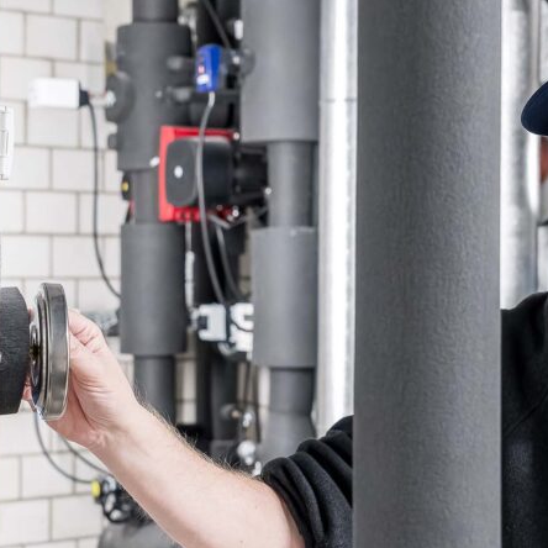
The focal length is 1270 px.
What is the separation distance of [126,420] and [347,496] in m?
0.29

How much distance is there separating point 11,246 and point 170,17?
4.01ft

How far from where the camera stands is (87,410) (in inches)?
45.6

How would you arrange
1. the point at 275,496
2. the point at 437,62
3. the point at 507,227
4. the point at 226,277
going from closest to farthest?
the point at 437,62, the point at 275,496, the point at 507,227, the point at 226,277

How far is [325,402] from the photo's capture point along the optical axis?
12.0 ft

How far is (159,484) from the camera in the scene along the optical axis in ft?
4.01

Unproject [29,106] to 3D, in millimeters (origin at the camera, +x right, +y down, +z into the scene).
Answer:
(-999, -683, 5243)

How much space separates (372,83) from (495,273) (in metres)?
0.10

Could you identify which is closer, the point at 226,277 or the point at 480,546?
the point at 480,546

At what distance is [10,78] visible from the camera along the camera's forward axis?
5.22m

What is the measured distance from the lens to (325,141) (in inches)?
143

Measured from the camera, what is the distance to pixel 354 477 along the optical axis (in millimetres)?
598

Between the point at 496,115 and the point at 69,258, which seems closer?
the point at 496,115

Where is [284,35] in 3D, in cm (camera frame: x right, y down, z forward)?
(3, -71, 380)

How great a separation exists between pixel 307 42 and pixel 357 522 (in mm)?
3307

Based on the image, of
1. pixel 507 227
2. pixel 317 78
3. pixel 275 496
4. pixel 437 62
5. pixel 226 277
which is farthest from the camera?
pixel 226 277

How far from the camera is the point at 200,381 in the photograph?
4.98m

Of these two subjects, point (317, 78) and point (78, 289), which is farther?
point (78, 289)

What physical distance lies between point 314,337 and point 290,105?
70 cm

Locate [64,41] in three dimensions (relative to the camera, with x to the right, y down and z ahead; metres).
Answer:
(-0.87, -0.97, 5.36)

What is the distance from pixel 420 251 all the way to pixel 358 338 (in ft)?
0.20

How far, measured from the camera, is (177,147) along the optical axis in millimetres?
4337

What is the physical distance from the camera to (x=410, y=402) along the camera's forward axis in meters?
0.58
